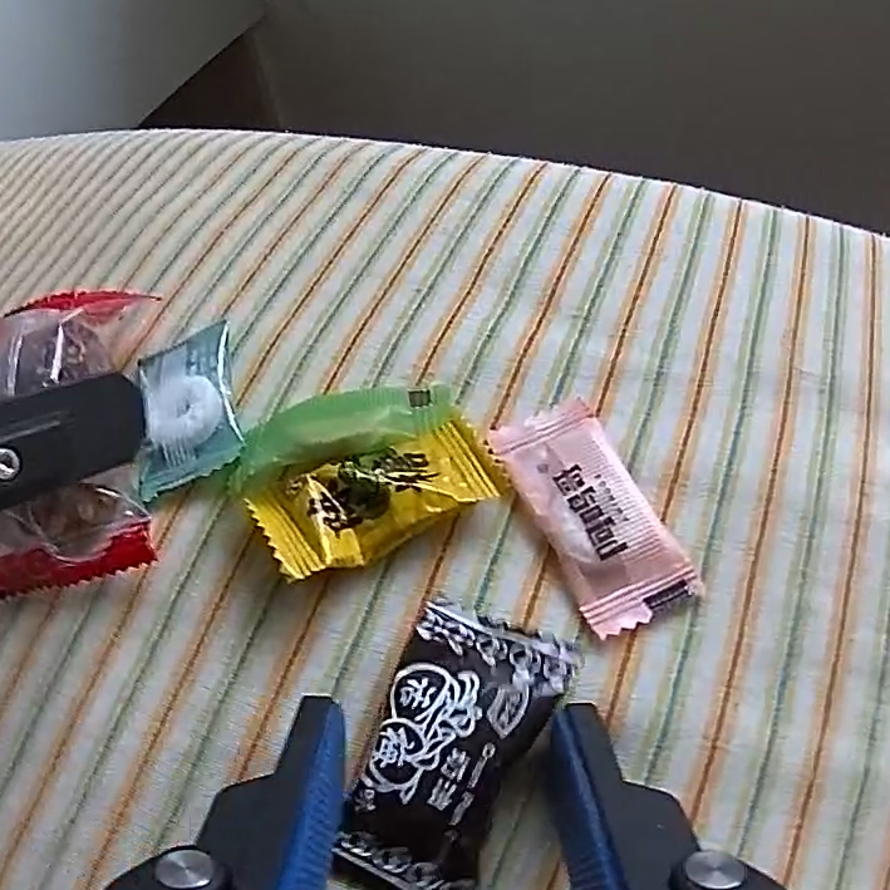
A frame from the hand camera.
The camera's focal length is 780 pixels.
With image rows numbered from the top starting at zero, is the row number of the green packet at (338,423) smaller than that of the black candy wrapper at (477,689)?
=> Yes.
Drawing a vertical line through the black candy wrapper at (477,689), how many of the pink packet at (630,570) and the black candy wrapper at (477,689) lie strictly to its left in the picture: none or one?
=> None.
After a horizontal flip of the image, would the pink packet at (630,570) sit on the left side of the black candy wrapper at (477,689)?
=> Yes.
